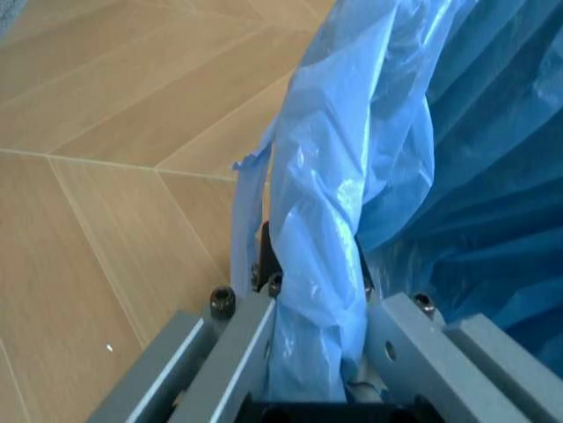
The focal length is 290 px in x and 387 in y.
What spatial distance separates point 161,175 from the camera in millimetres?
526

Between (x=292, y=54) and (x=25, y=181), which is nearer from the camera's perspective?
(x=25, y=181)

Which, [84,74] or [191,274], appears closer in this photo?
[191,274]

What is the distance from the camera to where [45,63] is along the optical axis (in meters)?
0.604

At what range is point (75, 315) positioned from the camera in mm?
418

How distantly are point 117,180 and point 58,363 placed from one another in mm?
235

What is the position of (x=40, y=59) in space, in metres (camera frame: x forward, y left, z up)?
(0.607, 0.510, 0.248)

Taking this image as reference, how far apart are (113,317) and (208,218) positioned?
183 mm

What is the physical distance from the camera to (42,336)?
1.321ft

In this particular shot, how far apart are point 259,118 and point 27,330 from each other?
466 millimetres

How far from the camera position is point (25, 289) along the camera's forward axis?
0.425m

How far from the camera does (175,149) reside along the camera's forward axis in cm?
55.3

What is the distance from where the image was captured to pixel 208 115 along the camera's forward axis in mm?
596

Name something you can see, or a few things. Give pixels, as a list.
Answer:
- blue liner [334,265]

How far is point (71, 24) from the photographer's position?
660 millimetres

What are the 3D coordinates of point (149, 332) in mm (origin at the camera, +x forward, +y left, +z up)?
(418, 189, -131)

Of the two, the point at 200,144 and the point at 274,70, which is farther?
the point at 274,70

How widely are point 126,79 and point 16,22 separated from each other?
289 millimetres
